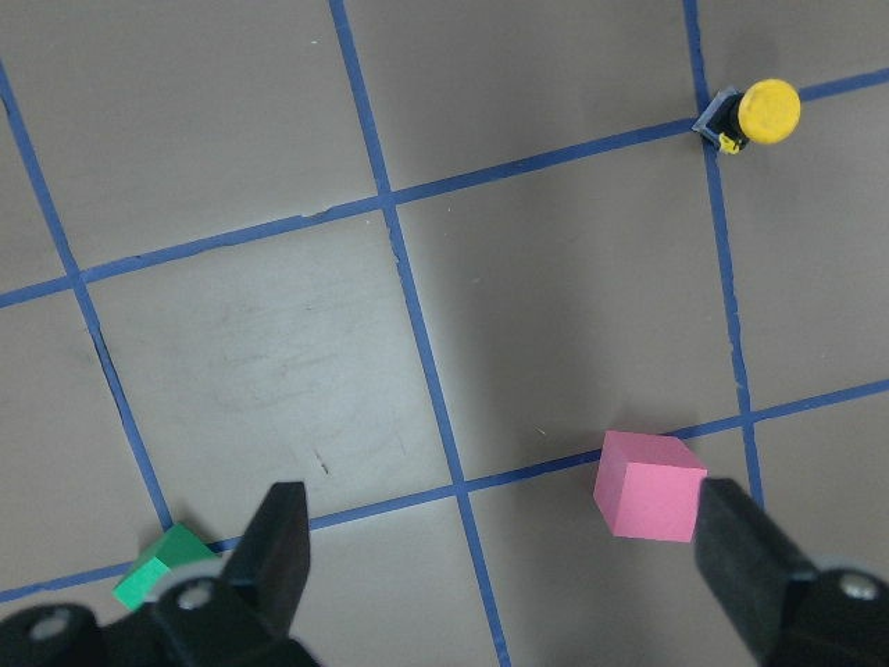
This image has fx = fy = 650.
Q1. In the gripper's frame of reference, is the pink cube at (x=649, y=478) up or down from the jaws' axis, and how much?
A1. The up/down move of the end effector in its own frame that lines it up with the pink cube at (x=649, y=478) is 130 mm down.

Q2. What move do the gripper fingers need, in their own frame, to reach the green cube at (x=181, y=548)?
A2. The move is 233 mm left, 200 mm down and 309 mm forward.

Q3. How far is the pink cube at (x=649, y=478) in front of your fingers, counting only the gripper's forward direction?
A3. Close to 292 mm.

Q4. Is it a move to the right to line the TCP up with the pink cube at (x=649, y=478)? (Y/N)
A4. Y

